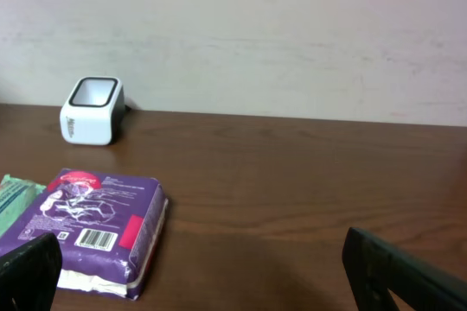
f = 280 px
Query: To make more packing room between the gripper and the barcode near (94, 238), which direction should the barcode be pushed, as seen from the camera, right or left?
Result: Left
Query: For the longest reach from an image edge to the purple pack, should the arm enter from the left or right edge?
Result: Right
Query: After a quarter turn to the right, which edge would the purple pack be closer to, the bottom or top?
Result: Top
